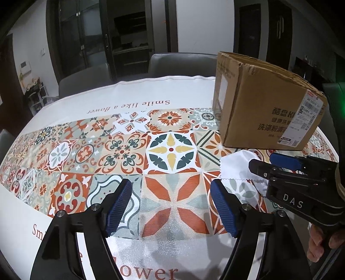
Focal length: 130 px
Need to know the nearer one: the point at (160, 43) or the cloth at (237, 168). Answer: cloth at (237, 168)
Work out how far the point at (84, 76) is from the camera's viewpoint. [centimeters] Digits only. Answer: 52.1
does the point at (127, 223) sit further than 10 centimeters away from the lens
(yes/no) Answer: Yes.
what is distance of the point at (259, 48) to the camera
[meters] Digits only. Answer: 1.627
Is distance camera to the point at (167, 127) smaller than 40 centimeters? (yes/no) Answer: Yes.
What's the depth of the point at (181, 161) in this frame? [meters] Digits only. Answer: 0.212
